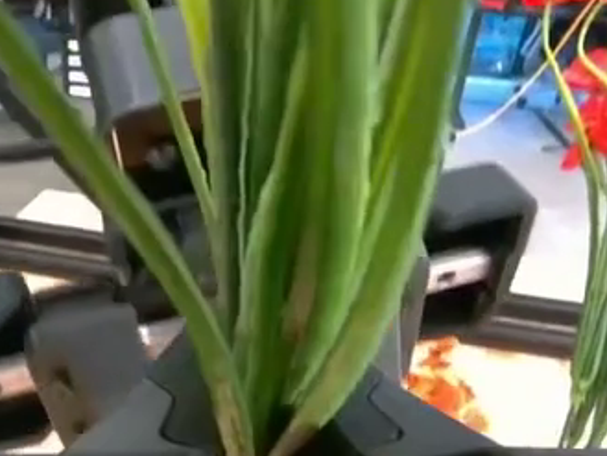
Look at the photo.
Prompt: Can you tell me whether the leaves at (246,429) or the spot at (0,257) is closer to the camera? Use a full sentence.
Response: Looking at the leaves at (246,429) and the spot at (0,257), what sits nearer the lens is the leaves at (246,429).

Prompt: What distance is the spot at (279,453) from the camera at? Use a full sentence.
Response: The depth of the spot at (279,453) is 7.9 centimetres.

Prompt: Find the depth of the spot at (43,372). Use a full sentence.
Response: In this image, the depth of the spot at (43,372) is roughly 14.2 centimetres.

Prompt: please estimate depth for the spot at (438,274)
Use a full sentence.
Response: The image puts the spot at (438,274) at a depth of 19.2 centimetres.

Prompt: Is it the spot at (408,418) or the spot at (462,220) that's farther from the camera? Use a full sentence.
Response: Looking at the spot at (408,418) and the spot at (462,220), the one further back is the spot at (462,220).

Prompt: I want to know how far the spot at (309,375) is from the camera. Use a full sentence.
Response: The estimated depth of the spot at (309,375) from the camera is 7.4 centimetres.

